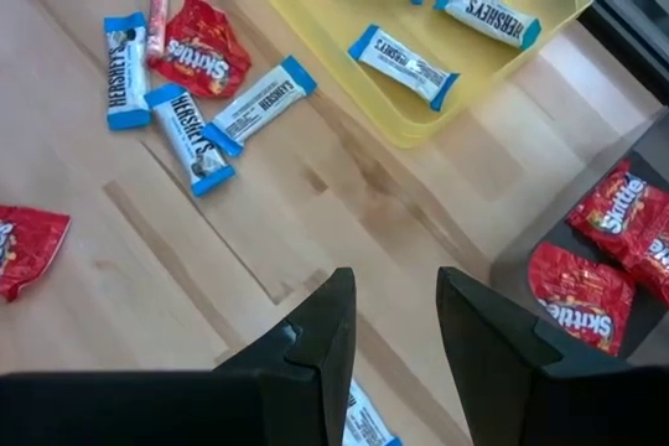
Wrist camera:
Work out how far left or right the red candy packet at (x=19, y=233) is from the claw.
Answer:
The left/right gap between the gripper fingers and the red candy packet at (x=19, y=233) measures 0.257 metres left.
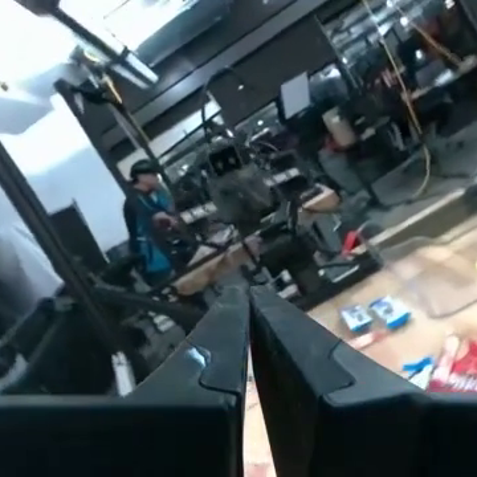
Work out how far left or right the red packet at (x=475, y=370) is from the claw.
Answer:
The left/right gap between the gripper fingers and the red packet at (x=475, y=370) measures 0.221 metres right.
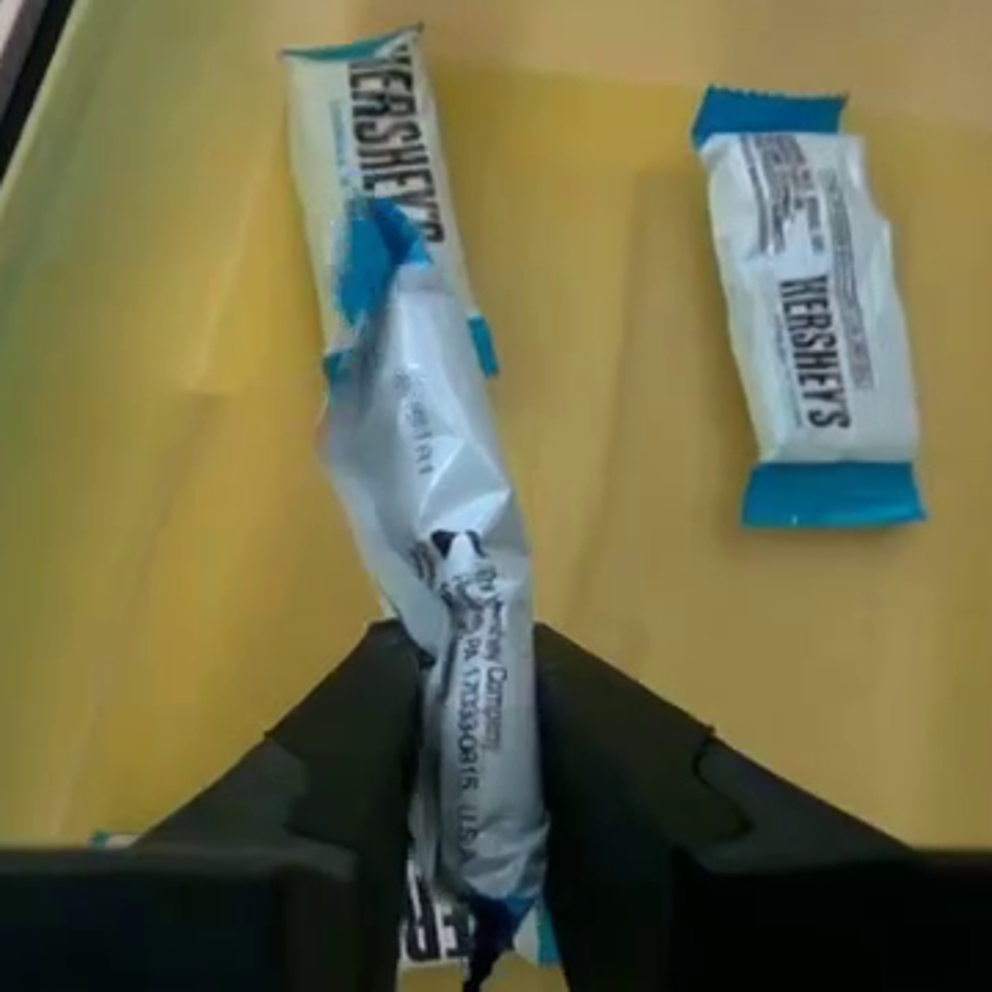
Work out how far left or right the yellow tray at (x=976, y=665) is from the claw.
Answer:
The left/right gap between the gripper fingers and the yellow tray at (x=976, y=665) measures 0.097 metres right.
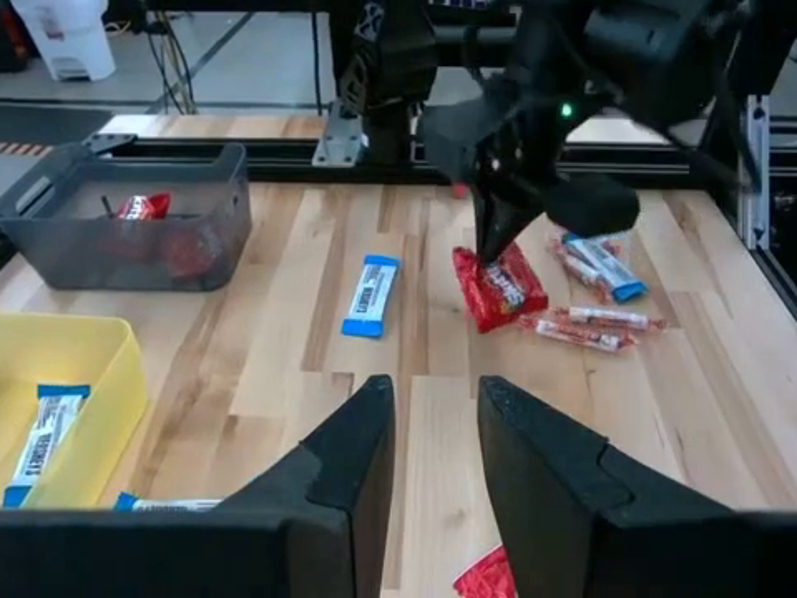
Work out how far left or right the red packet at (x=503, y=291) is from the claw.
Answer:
The left/right gap between the gripper fingers and the red packet at (x=503, y=291) measures 0.082 metres right.
